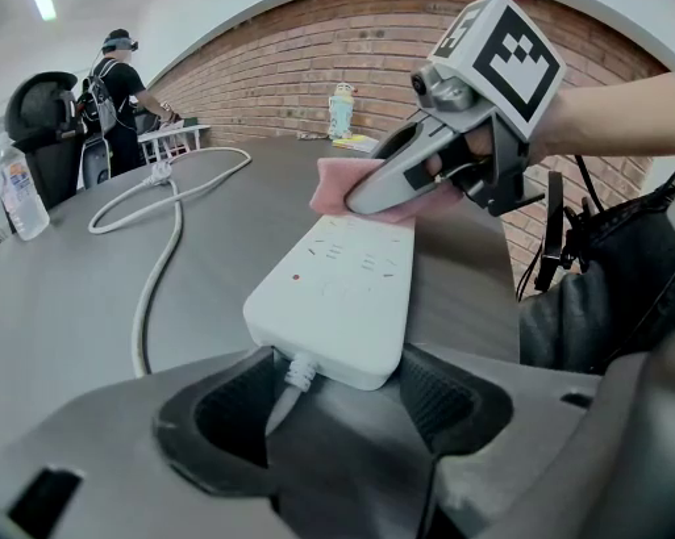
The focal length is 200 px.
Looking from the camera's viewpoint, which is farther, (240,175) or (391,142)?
(240,175)

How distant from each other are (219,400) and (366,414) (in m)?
0.075

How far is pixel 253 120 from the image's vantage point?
1013mm

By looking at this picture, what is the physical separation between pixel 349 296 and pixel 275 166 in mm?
373

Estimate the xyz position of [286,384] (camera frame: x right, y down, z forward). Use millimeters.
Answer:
(-28, 63, 100)

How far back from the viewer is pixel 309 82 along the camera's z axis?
0.700 m

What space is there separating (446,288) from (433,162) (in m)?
0.108

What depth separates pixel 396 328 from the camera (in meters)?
0.114

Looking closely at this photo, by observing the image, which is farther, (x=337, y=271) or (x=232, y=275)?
(x=232, y=275)

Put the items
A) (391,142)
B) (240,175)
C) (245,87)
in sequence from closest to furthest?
1. (391,142)
2. (240,175)
3. (245,87)

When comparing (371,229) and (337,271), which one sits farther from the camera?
(371,229)

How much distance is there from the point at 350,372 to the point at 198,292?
0.123 metres

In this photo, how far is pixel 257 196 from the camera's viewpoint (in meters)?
0.259

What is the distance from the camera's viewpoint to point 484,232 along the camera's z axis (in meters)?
0.257

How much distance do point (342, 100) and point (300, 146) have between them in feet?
0.864

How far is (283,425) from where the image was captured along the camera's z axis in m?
0.084

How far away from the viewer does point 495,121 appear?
7.8cm

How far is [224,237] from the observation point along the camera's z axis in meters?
0.184

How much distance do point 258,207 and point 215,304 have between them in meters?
0.151

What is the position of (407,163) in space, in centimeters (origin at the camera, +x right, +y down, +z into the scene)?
(4.9, -7.3, 12.2)

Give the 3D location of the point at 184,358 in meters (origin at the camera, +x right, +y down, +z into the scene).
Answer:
(-0.091, 0.055, 0.098)

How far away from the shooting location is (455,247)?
217 millimetres

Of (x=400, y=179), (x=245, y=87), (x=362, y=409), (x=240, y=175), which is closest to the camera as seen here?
(x=362, y=409)
